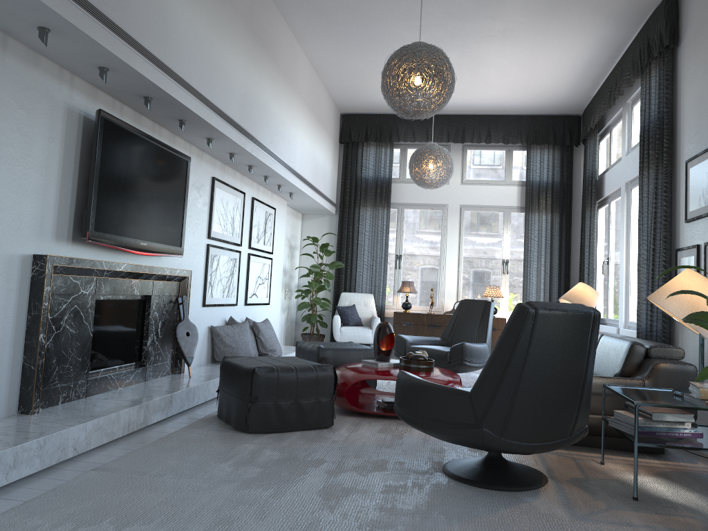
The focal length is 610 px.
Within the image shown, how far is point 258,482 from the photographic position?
2562mm

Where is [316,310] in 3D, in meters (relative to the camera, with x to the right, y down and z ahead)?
(-0.49, 0.91, 7.98)

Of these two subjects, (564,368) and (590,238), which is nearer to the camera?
(564,368)

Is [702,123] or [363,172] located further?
[363,172]

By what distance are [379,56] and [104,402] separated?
14.8 feet

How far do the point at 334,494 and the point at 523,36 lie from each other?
4741 millimetres

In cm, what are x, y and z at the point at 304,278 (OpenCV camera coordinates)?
(-69, 53, 853)

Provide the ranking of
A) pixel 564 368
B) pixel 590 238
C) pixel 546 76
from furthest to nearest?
pixel 590 238
pixel 546 76
pixel 564 368

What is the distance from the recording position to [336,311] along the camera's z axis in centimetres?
808

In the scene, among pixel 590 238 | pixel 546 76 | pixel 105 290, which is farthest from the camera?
pixel 590 238

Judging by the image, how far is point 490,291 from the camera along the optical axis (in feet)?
25.2

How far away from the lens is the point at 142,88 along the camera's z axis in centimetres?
342

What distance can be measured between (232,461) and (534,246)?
5.95 meters

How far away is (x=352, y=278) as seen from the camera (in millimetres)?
8336

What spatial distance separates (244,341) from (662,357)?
10.9ft

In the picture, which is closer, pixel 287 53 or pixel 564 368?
pixel 564 368

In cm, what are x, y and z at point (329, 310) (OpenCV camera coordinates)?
(-34, 95, 843)

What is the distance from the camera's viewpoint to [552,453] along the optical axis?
10.8 ft

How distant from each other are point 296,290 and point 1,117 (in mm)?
5563

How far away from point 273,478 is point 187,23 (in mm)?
2652

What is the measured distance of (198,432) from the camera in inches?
133

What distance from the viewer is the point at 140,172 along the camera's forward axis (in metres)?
3.74

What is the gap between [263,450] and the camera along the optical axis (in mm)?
3075
